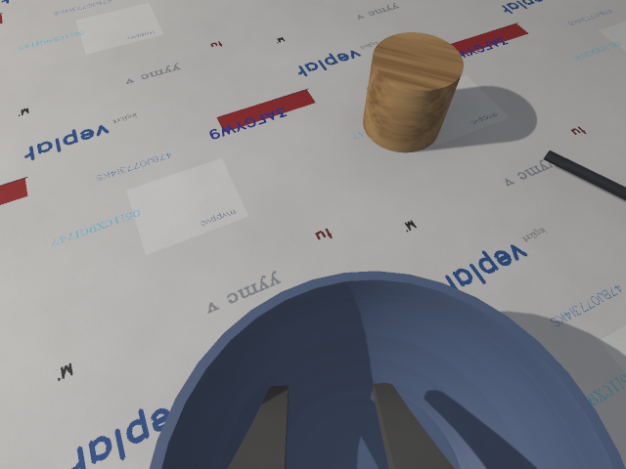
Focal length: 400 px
If the gripper were to line up with the cylinder, would it shift left or right?
right
Straight-line distance, gripper fingertips to point (608,254) (metres)?
0.144
Needed: the hand-frame displacement taking the fingertips to point (315,281). In metres, please.
0.005 left, 0.034 up, 0.009 forward
Compared with the jaws, is point (291,378) on the left or the right?
left
Would the gripper still be short of the cylinder after advancing 0.05 metres in the direction it points? Return a boolean.
true
